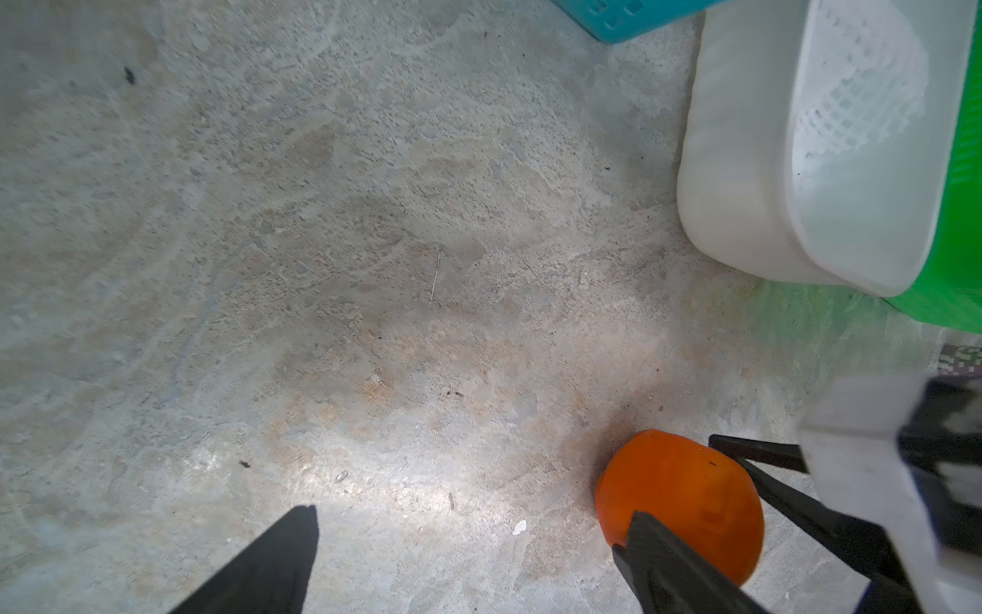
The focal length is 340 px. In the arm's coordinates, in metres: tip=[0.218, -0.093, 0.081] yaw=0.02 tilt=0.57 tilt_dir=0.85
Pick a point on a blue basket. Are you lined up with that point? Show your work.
Blue basket: at (615, 20)
Going straight down, the gripper lands at: (415, 428)
Gap right in the image ≈ 0.088 m
Gap up in the image ≈ 0.177 m
Image right, in the arm's axes = (cos(yaw), sin(yaw)) = (cos(0.02), sin(0.02)) = (1.000, 0.020)
Image up, in the arm's axes = (-sin(yaw), cos(yaw)) = (-0.020, 1.000)
Move = gap right × image right + gap up × image up = 0.088 × (1.000, 0.020) + 0.177 × (-0.020, 1.000) = (0.084, 0.179) m
Goal = tip + move = (0.218, -0.093) + (0.084, 0.179) = (0.302, 0.086) m
Distance to move = √(0.084² + 0.179²) = 0.198 m
Lined up (within 0.02 m)? 0.198 ≥ 0.02, so no
